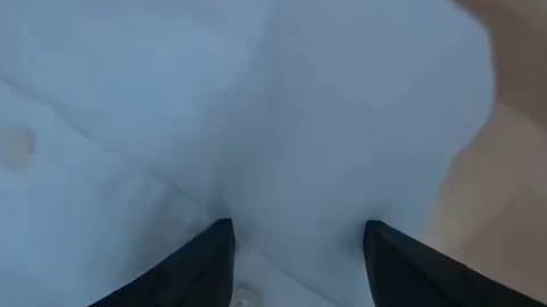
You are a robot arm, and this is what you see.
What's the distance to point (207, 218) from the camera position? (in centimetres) It's 12.8cm away.
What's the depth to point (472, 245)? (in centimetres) It's roughly 16.0cm from the lens.
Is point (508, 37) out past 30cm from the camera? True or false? False.
